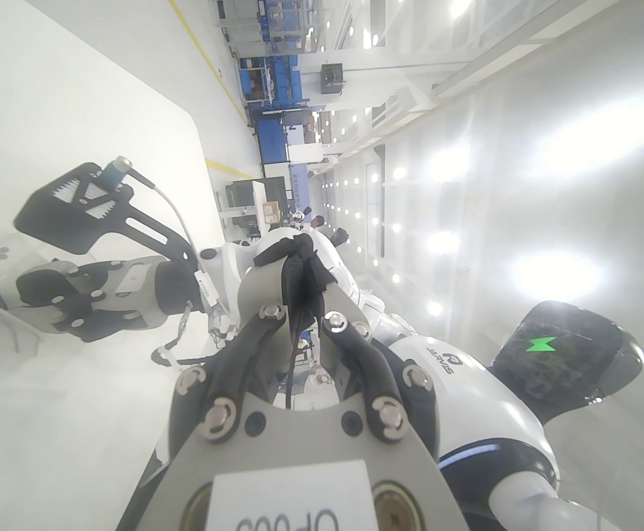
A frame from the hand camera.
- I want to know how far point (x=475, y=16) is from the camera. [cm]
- approx. 362.9 cm
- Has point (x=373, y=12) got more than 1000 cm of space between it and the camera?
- no
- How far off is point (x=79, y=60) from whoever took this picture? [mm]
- approx. 318 mm
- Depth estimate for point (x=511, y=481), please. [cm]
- approx. 33.6 cm
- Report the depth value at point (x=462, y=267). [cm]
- approx. 436.5 cm
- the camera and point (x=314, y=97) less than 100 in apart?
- no
